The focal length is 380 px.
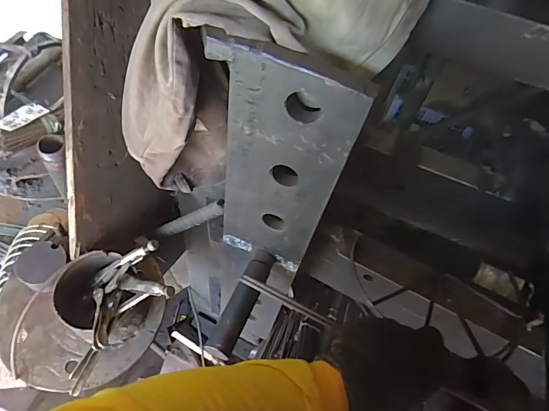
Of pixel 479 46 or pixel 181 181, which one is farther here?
pixel 181 181

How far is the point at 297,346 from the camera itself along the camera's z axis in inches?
38.11

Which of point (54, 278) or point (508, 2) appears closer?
point (508, 2)

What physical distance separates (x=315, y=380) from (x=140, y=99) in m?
0.33

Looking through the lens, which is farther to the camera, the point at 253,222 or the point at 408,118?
the point at 408,118

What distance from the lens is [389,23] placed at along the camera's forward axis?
31.0 centimetres

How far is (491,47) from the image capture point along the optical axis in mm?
329

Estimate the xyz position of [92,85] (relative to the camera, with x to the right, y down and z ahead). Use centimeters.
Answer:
(-26.7, -17.3, 55.1)

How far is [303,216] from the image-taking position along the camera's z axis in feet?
1.49

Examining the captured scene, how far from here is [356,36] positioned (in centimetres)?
31.8

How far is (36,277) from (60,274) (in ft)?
0.30

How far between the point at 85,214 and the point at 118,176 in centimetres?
8.4

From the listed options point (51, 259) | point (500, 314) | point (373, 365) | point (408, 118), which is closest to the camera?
point (373, 365)

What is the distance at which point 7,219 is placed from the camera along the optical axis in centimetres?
160.2

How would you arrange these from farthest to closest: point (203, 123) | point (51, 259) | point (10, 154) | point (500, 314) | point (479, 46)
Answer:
point (10, 154), point (51, 259), point (500, 314), point (203, 123), point (479, 46)

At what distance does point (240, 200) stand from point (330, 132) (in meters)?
0.17

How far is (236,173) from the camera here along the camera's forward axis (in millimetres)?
442

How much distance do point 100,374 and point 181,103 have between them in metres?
0.39

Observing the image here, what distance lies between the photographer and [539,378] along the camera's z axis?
493 millimetres

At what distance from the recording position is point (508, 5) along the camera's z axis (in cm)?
34.9

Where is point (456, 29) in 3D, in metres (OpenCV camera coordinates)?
(0.145, -0.141, 0.326)

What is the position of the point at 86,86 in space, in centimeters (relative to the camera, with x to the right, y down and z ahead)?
(-27.0, -16.9, 54.0)

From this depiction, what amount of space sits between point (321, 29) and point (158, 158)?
0.24 m
